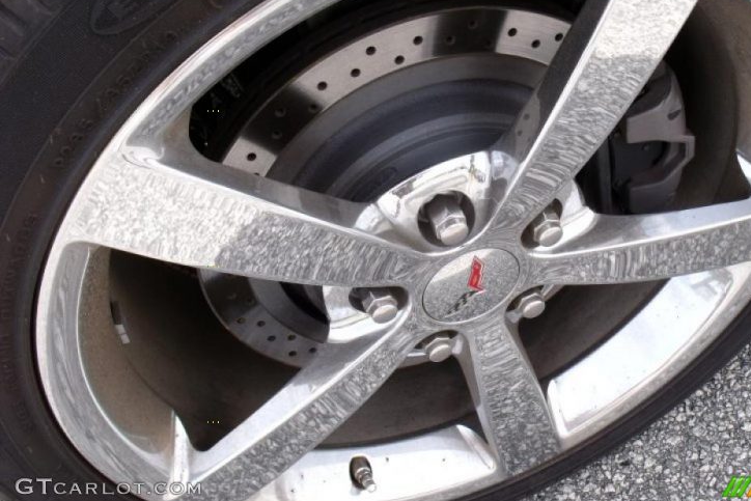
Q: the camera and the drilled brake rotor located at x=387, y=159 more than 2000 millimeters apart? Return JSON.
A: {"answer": false}
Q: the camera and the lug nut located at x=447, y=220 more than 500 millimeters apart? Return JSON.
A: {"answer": true}
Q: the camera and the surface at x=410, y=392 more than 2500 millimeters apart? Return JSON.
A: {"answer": false}
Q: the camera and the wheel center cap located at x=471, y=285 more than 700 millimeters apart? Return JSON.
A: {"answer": true}
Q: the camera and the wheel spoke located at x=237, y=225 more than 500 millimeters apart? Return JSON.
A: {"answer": true}
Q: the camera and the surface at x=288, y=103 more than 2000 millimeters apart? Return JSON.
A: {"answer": false}
